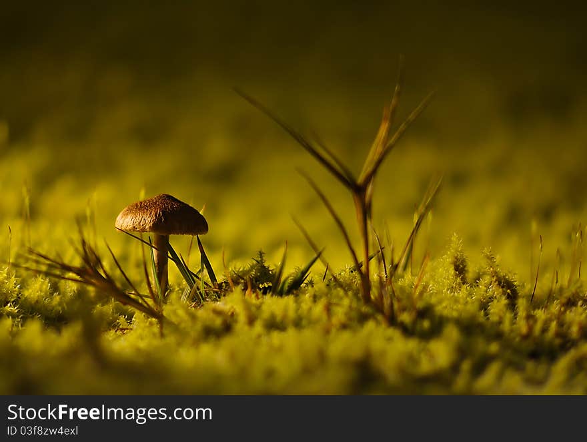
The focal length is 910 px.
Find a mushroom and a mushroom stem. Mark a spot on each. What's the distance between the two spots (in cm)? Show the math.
Mushroom: at (162, 226), depth ~ 19.5 cm
Mushroom stem: at (161, 260), depth ~ 20.5 cm
Difference in the image plane ~ 0.8 cm
Depth difference = 20.5 - 19.5 = 1.0 cm
Total distance = sqrt(difference in the image plane**2 + depth difference**2) = sqrt(0.8**2 + 1.0**2) = 1.3 cm
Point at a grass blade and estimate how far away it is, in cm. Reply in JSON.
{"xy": [207, 262], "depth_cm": 19.5}
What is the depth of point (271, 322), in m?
0.174
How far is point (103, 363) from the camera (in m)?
0.154
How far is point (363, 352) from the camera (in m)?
0.158
